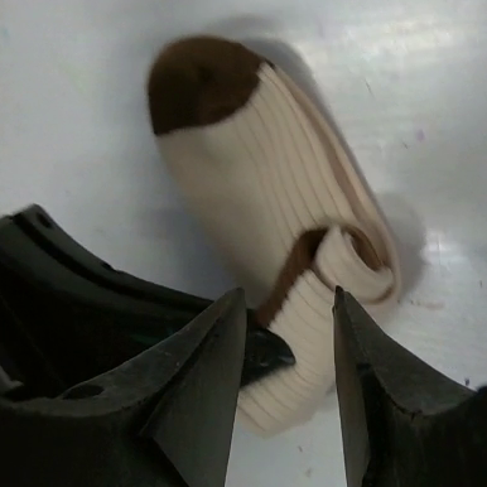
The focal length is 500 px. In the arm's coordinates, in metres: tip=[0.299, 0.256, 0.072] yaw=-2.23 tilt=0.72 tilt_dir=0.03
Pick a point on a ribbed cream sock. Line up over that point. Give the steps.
Ribbed cream sock: pixel (260, 165)
Going straight down, the gripper lands at: (359, 249)
Gap right in the image ≈ -0.048 m
Gap up in the image ≈ 0.028 m
Image right, in the arm's axes = (cos(yaw), sin(yaw)) = (cos(-2.23), sin(-2.23)) = (-0.612, -0.790)
Image up, in the arm's axes = (-sin(yaw), cos(yaw)) = (0.790, -0.612)
Move = gap right × image right + gap up × image up = -0.048 × (-0.612, -0.790) + 0.028 × (0.790, -0.612) = (0.051, 0.021) m
Target = tip + move = (0.299, 0.256) + (0.051, 0.021) = (0.350, 0.277) m
Length of the move = √(0.051² + 0.021²) = 0.055 m
Lined up to begin with (within 0.02 m)? 0.055 ≥ 0.02, so no
